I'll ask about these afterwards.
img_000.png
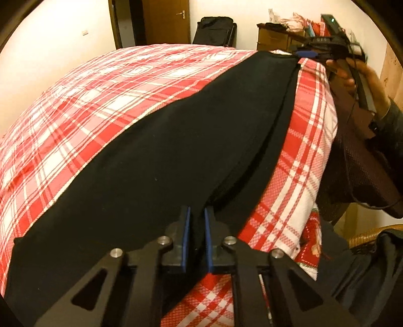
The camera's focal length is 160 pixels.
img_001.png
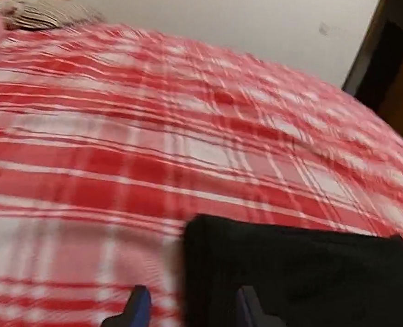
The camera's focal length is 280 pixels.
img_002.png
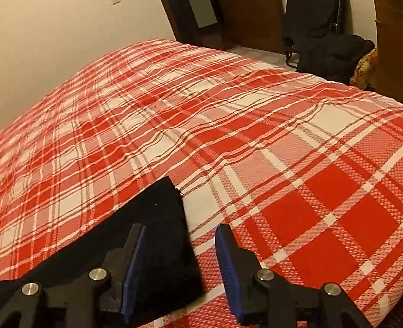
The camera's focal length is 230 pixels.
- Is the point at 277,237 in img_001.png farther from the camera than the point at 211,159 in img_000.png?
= Yes
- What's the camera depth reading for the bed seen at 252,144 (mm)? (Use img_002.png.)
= 233
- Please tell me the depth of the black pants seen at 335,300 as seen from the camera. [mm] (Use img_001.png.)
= 163
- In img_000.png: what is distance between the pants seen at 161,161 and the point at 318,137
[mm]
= 208
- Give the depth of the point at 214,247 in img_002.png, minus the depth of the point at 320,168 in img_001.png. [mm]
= -218
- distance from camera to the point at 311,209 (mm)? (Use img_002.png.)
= 140
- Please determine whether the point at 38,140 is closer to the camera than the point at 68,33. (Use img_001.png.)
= Yes
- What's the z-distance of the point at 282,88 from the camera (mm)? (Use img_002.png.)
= 357
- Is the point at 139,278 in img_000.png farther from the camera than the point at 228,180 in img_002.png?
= No
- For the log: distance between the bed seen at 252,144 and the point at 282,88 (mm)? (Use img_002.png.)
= 184
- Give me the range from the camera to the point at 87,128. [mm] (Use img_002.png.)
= 524
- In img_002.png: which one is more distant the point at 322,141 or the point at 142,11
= point at 142,11
